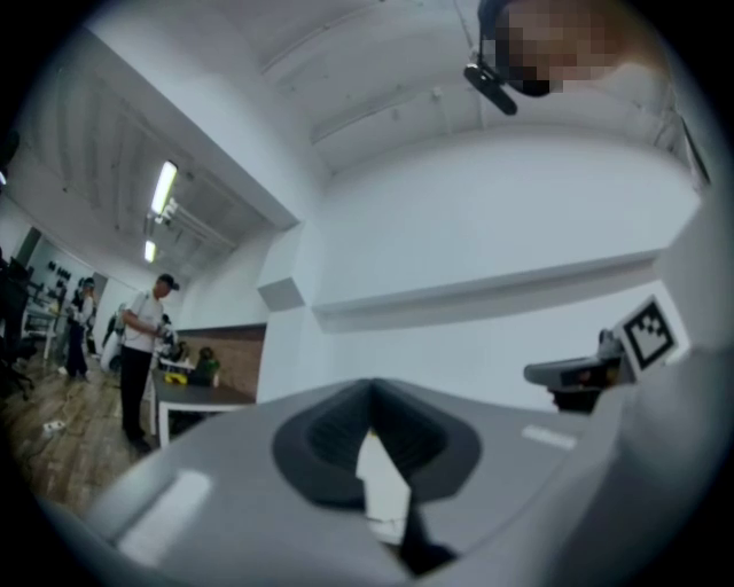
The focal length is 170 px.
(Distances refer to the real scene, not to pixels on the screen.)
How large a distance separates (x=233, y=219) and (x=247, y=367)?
2370mm

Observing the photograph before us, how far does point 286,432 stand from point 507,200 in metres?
1.258

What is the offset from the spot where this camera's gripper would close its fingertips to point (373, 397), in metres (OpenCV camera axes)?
(-0.005, 0.016, -0.005)

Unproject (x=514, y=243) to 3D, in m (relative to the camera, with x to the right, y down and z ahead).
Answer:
(0.714, -0.245, 0.682)

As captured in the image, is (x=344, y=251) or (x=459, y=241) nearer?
(x=459, y=241)

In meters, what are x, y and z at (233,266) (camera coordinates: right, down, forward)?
(-2.039, -0.408, 2.208)

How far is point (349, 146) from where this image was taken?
1.481m

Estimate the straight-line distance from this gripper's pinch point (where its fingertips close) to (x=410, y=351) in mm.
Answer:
830

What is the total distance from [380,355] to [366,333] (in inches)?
6.41

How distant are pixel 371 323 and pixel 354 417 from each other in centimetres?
94.4

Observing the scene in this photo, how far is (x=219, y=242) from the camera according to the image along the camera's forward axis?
7.566 feet

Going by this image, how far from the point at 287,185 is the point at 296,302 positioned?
2.979 feet

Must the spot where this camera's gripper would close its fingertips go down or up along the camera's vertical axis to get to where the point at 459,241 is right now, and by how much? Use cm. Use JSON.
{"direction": "up", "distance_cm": 32.5}

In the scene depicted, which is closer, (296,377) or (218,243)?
(296,377)

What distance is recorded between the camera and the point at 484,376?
67.2cm

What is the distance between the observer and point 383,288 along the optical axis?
0.900 metres

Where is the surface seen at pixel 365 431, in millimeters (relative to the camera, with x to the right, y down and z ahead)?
(-2, 95, 100)

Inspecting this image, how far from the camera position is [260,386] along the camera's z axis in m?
0.982

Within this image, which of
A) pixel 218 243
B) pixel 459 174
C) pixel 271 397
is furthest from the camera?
pixel 218 243

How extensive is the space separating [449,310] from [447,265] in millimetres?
240

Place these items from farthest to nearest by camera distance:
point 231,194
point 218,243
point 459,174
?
point 218,243, point 231,194, point 459,174

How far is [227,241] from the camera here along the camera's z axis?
232.3 centimetres

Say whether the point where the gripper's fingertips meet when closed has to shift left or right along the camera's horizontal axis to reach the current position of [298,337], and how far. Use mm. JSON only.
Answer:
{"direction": "left", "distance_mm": 431}

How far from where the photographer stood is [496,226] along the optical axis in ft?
2.477

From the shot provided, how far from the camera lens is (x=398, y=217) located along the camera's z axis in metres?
1.060

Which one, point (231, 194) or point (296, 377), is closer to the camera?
point (296, 377)

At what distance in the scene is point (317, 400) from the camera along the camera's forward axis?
0.258ft
